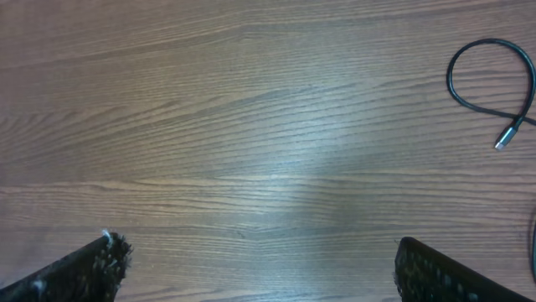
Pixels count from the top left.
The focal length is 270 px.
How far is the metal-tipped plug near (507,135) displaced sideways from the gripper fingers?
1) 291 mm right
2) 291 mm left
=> 1
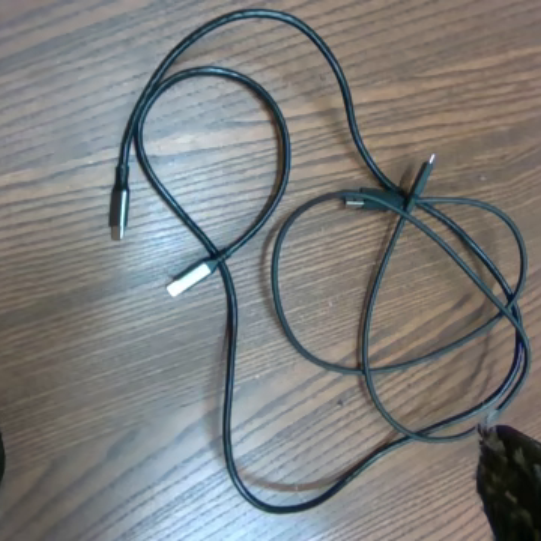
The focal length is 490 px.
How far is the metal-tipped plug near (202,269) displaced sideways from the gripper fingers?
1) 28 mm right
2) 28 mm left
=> 2
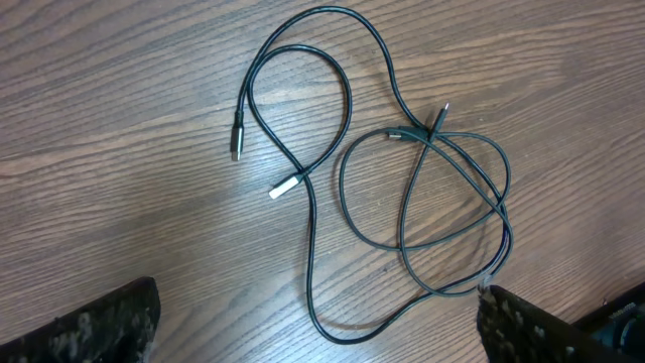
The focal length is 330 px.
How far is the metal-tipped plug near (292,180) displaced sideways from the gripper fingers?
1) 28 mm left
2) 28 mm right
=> 1
